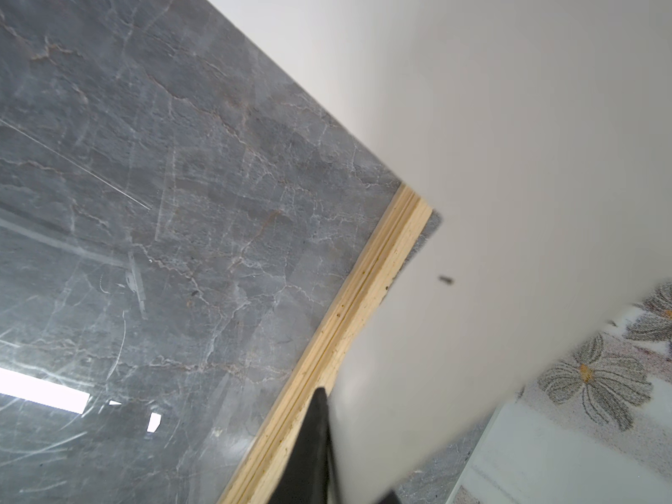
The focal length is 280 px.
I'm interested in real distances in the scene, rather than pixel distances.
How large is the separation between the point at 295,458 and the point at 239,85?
14.9 centimetres

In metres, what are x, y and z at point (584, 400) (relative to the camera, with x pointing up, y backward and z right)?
(-0.167, -0.351, 0.299)

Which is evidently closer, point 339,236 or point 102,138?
point 102,138

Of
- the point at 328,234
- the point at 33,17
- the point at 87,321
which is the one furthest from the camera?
the point at 328,234

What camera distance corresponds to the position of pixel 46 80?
11.0 cm

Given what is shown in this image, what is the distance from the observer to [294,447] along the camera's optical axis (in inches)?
2.87

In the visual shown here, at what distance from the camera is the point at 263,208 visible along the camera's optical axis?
0.525 ft

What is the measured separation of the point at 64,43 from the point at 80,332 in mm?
115

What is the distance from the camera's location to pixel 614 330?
0.361m

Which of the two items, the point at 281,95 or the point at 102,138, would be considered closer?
the point at 102,138

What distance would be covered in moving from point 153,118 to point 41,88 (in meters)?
0.038

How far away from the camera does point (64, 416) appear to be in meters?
0.138

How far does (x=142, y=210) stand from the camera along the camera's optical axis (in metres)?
0.134

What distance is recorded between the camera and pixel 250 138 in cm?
14.9

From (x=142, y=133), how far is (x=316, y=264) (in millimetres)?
110

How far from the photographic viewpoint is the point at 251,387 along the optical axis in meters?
0.180

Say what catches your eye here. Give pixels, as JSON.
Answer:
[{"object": "glass pane", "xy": [52, 349]}, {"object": "white windowed mat board", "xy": [533, 174]}]

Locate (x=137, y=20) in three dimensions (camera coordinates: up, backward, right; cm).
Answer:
(9.3, -11.8, -8.5)
